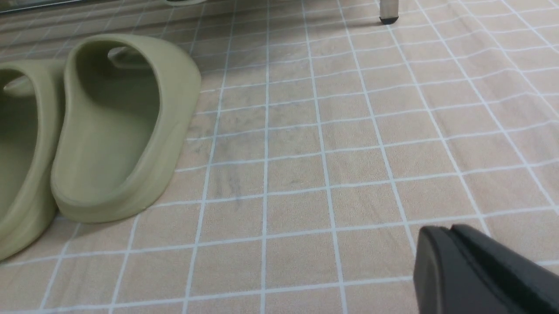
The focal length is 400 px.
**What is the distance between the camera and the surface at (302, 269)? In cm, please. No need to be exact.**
It's 25 centimetres away.

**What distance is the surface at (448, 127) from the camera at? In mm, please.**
334 millimetres from the camera.

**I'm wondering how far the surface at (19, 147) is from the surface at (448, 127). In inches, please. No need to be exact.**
approx 15 inches

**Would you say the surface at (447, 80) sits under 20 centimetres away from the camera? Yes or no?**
No

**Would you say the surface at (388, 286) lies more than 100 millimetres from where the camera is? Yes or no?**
Yes

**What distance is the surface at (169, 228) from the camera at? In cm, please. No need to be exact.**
Looks like 29 centimetres.

